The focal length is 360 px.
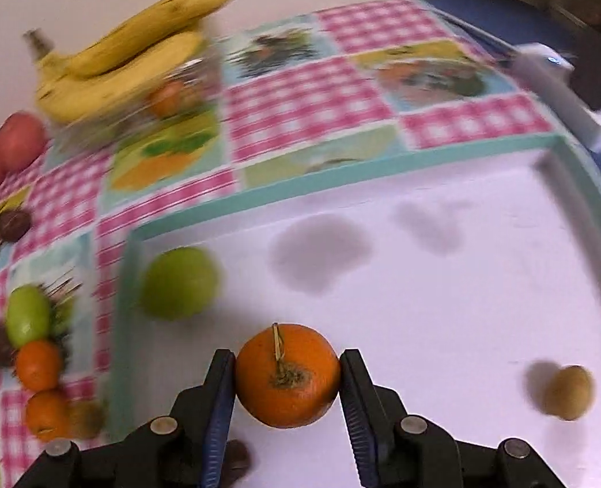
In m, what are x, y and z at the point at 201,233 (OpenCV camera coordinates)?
(-0.061, -0.007, 0.213)

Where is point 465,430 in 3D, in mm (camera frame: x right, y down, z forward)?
(80, 86, 137)

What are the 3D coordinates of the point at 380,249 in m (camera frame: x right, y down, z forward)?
(0.044, 0.003, 0.193)

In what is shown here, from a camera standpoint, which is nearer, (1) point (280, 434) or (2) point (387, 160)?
(1) point (280, 434)

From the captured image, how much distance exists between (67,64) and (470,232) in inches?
14.52

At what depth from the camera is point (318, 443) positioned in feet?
0.485

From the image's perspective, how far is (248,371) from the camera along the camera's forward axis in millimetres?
103

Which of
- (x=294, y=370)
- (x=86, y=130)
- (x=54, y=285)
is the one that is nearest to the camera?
(x=294, y=370)

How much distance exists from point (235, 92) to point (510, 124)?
23.6 cm

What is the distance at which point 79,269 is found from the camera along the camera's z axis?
9.25 inches

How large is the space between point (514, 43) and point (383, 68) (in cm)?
17.0

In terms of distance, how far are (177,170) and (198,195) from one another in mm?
38

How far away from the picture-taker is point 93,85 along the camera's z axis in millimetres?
254

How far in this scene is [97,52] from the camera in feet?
0.836

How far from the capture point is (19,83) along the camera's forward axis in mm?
331

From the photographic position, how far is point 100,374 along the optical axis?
0.621ft

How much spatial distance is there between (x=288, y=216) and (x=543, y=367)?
0.169 m

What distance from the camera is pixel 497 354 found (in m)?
0.151

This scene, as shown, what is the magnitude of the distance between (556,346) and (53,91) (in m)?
0.423

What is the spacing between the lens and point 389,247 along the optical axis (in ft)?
0.630

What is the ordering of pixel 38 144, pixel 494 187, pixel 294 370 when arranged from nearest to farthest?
pixel 294 370
pixel 494 187
pixel 38 144

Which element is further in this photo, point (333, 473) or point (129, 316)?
point (129, 316)

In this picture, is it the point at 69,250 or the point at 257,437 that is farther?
the point at 69,250
